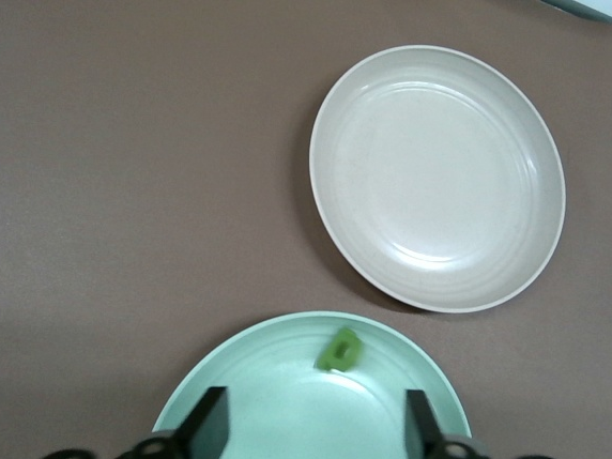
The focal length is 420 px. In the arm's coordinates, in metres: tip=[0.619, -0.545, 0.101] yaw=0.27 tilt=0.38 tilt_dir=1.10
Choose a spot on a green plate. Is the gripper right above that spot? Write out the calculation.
Green plate: pixel (265, 342)
Spot straight below the gripper: (285, 390)
Gap right in the image ≈ -0.014 m
Gap up in the image ≈ 0.030 m
Image right, in the arm's axes = (cos(yaw), sin(yaw)) = (cos(0.27), sin(0.27)) = (0.964, 0.267)
Image up, in the arm's axes = (-sin(yaw), cos(yaw)) = (-0.267, 0.964)
Move = gap right × image right + gap up × image up = -0.014 × (0.964, 0.267) + 0.030 × (-0.267, 0.964) = (-0.022, 0.025) m
New position = tip + move = (0.619, -0.545) + (-0.022, 0.025) = (0.597, -0.520) m
Distance to move = √((-0.022)² + 0.025²) = 0.033 m
Lined up (within 0.02 m)? 0.033 ≥ 0.02, so no
